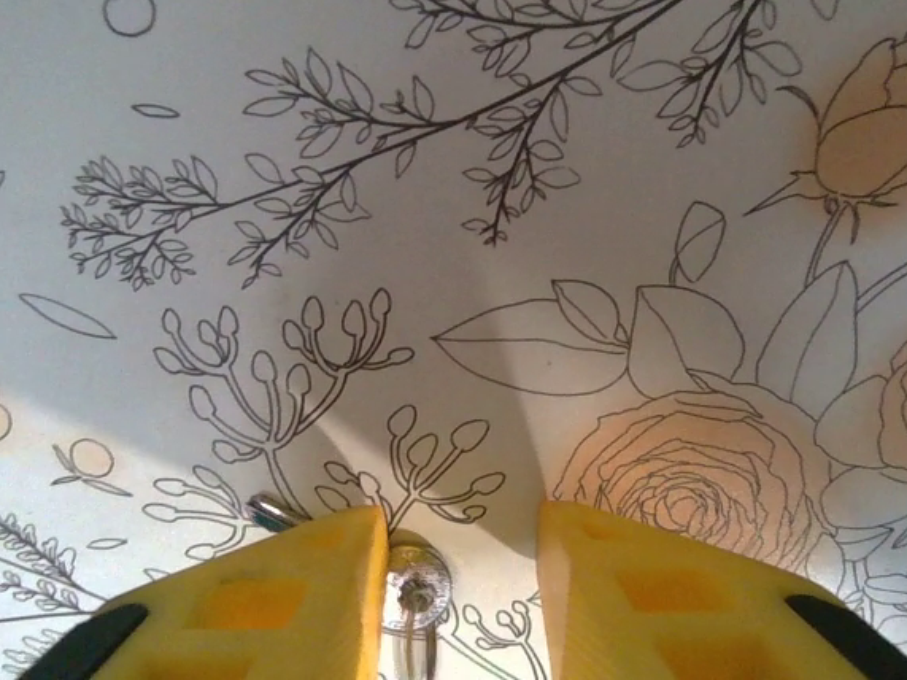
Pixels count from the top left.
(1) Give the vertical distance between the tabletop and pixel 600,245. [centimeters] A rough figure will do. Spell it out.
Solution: Zero centimetres
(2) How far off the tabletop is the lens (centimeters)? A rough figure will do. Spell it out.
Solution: Eight centimetres
